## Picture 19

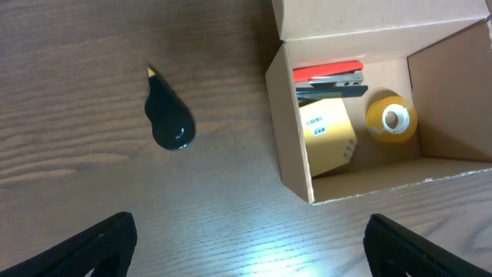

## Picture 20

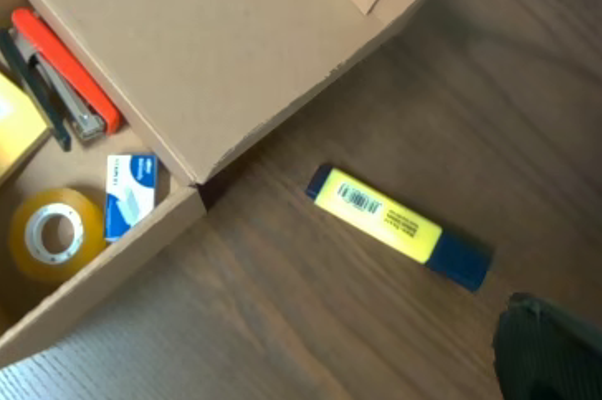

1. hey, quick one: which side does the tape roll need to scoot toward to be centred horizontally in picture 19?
Left
